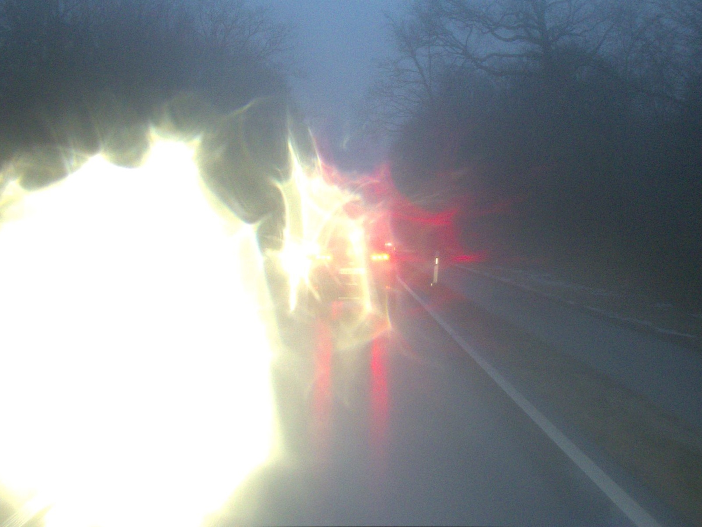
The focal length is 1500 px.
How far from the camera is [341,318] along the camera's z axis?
28.9 metres

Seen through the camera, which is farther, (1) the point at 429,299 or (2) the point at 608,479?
(1) the point at 429,299

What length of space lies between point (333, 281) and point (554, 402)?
1423 cm

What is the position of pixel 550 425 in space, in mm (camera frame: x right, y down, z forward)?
(1638, 1320, 12309)

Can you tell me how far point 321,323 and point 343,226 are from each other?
1.88 m

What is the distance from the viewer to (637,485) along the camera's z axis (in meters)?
8.85

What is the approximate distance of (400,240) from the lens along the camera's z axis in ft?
93.9

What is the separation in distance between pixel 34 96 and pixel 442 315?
24.4 metres

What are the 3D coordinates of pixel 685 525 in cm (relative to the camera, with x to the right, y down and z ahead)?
(172, 134, 773)

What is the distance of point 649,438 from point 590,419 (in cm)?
128

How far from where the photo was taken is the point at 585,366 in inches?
711

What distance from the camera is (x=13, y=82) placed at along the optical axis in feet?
160

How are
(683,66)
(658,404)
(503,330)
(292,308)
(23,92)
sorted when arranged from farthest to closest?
(23,92) → (683,66) → (292,308) → (503,330) → (658,404)

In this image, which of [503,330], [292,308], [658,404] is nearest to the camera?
[658,404]

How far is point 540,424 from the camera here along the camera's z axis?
13.0 m

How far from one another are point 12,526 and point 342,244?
825 inches

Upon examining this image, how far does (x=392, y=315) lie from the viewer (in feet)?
94.3

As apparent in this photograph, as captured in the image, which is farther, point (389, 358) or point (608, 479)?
point (389, 358)

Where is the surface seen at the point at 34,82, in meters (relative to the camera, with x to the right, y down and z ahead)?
(-10.30, -5.83, 49.05)

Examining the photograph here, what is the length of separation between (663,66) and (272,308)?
16.2m

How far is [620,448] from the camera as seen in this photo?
11303mm

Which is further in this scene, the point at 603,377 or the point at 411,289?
the point at 411,289

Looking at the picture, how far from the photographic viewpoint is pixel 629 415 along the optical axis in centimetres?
1352
